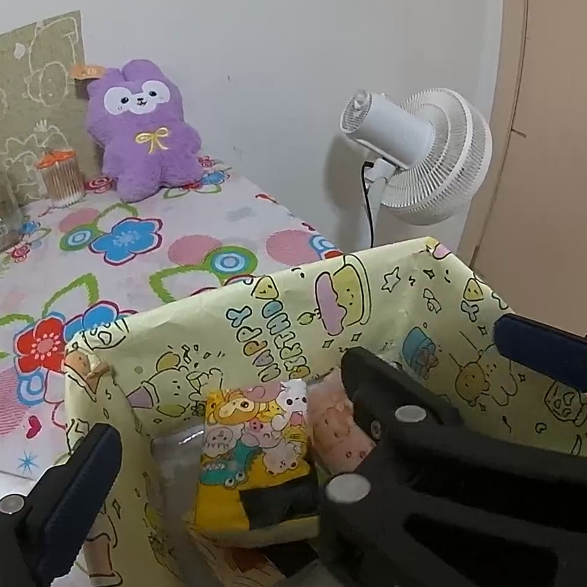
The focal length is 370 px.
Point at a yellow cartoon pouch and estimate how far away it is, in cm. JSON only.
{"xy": [249, 461], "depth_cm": 15.0}
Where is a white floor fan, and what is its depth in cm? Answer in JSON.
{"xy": [419, 152], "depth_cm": 56.0}
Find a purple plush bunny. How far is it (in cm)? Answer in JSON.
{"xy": [144, 131], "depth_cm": 40.7}
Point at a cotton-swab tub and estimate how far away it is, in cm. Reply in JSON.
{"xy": [62, 176], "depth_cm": 42.8}
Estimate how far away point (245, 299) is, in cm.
15.9
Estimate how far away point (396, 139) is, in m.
0.542
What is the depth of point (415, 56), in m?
0.625
